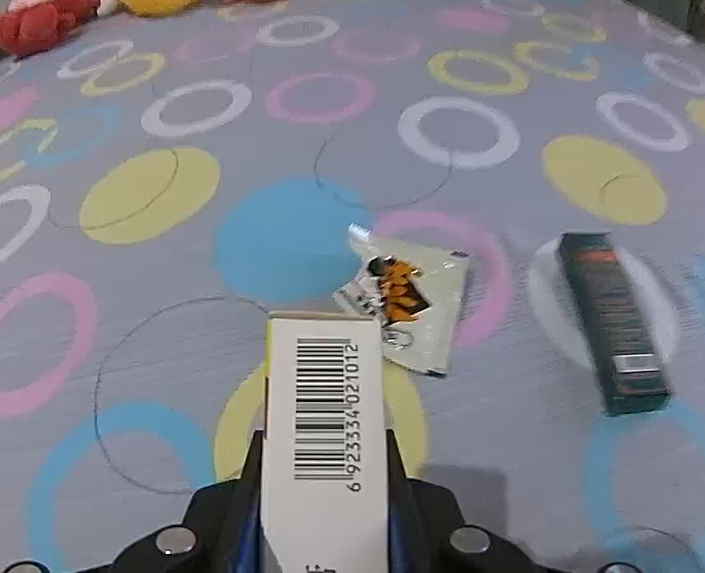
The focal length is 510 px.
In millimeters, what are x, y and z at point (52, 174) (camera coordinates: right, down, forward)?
(-256, -100, 372)

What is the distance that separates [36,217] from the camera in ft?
1.095

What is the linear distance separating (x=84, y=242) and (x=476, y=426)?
0.906 feet

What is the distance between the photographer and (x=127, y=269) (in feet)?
0.967

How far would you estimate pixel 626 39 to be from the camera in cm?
59.8

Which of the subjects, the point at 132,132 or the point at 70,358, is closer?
the point at 70,358

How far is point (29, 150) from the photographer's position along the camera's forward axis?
1.326 ft

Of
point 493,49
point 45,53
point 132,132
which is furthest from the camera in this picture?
point 45,53

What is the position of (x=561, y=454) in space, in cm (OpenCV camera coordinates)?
(10.2, 7.9, 21.9)

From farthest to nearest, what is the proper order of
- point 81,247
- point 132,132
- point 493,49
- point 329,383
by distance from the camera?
1. point 493,49
2. point 132,132
3. point 81,247
4. point 329,383

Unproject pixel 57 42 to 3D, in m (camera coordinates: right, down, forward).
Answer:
(-0.455, -0.395, 0.629)

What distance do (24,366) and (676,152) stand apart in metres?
0.555

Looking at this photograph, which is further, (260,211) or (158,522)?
(260,211)

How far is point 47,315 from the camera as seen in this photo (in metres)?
0.270

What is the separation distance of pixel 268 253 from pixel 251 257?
0.011 meters

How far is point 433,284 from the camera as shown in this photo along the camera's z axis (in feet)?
0.922

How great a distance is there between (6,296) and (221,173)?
17.9 cm

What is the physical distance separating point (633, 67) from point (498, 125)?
11.68 inches

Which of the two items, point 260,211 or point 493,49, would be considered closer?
point 260,211

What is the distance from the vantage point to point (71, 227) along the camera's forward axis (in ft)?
1.063

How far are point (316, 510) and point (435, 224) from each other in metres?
0.259

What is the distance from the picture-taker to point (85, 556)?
0.179 meters

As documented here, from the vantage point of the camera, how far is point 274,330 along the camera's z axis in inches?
4.07
